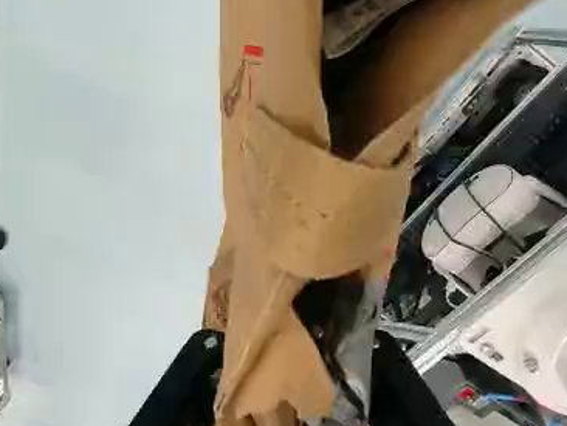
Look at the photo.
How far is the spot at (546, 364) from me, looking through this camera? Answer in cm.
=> 39.1 cm
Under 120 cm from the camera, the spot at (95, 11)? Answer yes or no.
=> yes
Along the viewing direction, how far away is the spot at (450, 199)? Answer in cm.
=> 52.4 cm
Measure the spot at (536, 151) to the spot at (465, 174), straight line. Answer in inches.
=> 3.9 in
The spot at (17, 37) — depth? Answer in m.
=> 0.868 m
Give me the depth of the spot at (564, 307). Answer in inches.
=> 14.1 in
